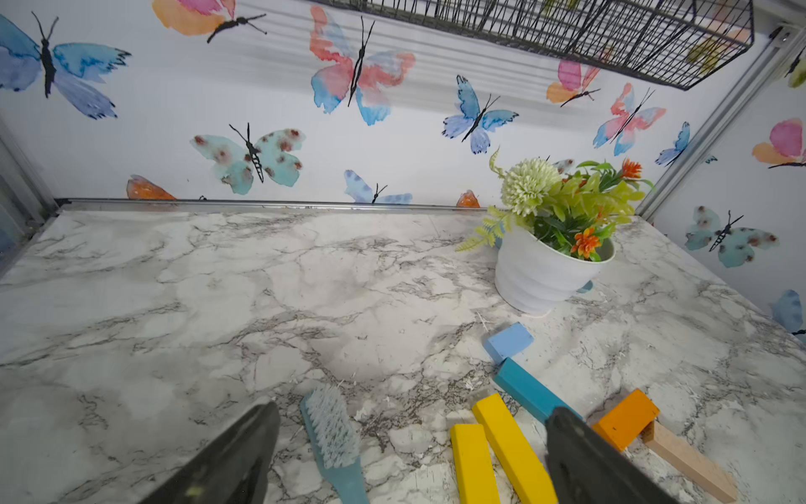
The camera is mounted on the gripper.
The horizontal and vertical correction to target the pale-teal brush is 0.063 meters left and 0.149 meters down.
The camera is separated from the pale-teal brush by 0.244 meters.
